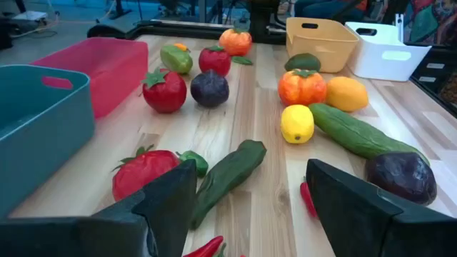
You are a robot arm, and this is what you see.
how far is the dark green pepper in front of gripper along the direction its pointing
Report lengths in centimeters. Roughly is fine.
Roughly 11 centimeters.
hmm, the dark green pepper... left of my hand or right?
Left.
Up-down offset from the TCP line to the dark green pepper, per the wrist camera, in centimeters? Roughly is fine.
7 centimeters down.
